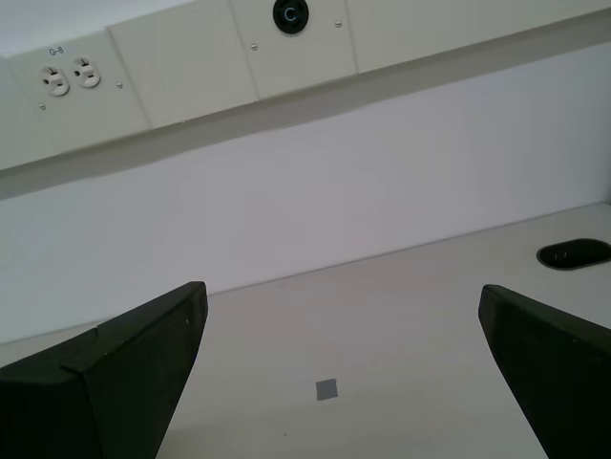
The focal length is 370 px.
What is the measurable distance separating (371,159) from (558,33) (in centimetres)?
29.0

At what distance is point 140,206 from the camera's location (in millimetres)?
564

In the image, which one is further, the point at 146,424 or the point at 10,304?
the point at 10,304

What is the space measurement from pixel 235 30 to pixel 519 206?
51.5 cm

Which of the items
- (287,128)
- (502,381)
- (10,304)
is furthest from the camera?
(10,304)

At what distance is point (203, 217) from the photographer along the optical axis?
58.2 centimetres

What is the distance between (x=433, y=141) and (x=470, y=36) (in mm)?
148

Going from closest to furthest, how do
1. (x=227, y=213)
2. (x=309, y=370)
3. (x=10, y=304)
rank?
(x=309, y=370), (x=227, y=213), (x=10, y=304)

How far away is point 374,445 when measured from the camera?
14.76 inches

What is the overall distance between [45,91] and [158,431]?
1.619ft

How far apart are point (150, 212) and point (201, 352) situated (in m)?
0.226

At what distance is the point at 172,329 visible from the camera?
0.084 metres

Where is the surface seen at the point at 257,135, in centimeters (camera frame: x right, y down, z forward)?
(-8.1, -13.4, 52.3)

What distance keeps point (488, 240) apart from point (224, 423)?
47.9cm

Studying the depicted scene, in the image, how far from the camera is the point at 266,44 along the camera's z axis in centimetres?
42.4

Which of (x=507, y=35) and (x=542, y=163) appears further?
(x=542, y=163)

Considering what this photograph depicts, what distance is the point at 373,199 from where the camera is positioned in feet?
1.942

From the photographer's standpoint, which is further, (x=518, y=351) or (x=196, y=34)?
(x=196, y=34)

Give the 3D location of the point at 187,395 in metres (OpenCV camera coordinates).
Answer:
(-0.167, 0.215, 0.482)

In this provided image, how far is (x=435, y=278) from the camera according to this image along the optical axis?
56.4 cm

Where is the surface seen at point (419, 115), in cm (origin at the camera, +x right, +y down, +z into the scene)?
(14.8, -16.4, 52.9)

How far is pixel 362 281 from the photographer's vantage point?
0.599 m

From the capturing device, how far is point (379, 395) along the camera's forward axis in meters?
0.420
